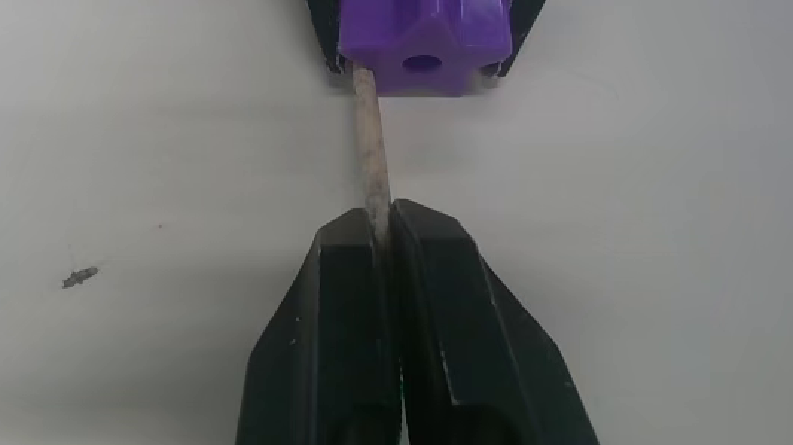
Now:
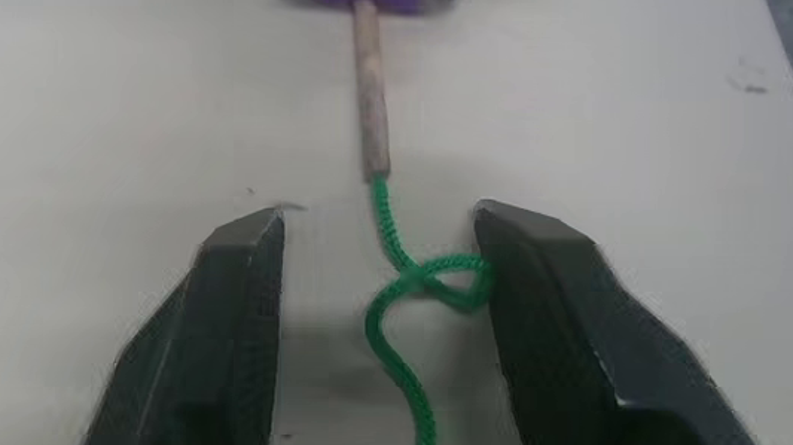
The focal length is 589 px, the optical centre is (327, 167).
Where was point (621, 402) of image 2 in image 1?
on the gripper
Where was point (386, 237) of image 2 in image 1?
moved
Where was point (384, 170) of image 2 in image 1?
moved
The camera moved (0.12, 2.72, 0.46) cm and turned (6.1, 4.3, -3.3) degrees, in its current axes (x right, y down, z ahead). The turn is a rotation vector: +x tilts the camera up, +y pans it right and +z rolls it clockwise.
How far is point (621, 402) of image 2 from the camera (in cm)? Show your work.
Same point in image 1: it moves with the camera, so can't triangulate
Estimated depth ~ 5.8 cm
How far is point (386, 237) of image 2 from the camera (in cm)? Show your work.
Same point in image 1: it moved, so can't triangulate
Estimated depth ~ 10.1 cm
